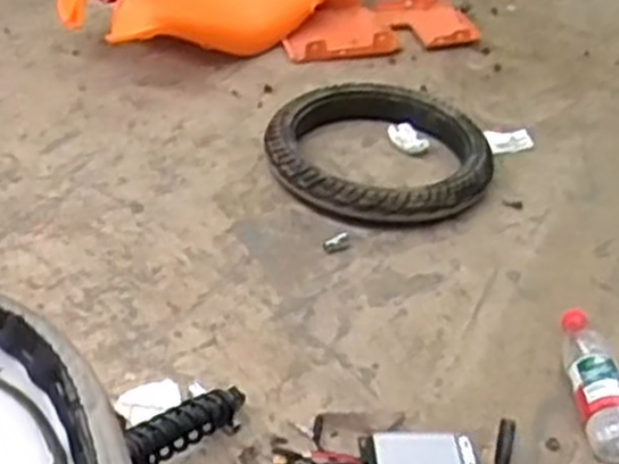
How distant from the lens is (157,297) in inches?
46.75

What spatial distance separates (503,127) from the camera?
1.475 metres

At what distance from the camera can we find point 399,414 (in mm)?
1048

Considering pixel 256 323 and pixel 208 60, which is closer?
pixel 256 323

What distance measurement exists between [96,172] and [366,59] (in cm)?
54.8

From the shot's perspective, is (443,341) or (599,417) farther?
(443,341)

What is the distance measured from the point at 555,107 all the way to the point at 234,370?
2.614 ft

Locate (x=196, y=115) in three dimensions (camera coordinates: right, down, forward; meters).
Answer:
(-0.185, -0.191, 1.491)

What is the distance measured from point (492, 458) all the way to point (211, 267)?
457 mm

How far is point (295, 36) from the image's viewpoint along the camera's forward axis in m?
1.664

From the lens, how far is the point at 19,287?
1.183m

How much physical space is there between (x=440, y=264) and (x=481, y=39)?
59.1 cm

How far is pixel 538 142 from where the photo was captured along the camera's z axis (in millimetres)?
1428

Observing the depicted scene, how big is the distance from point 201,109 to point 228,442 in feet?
2.168

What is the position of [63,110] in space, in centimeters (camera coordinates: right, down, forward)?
(-40.2, -19.8, 149.0)

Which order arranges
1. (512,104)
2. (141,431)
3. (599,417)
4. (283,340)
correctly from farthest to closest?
(512,104) → (283,340) → (599,417) → (141,431)

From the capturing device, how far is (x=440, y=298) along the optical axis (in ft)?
4.003

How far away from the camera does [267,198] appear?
52.96 inches

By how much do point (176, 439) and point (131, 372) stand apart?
0.563ft

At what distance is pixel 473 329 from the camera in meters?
1.179

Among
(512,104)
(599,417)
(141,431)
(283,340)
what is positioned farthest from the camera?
(512,104)

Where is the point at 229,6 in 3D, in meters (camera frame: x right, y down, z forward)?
(-0.141, -0.397, 1.606)

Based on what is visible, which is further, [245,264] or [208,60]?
[208,60]
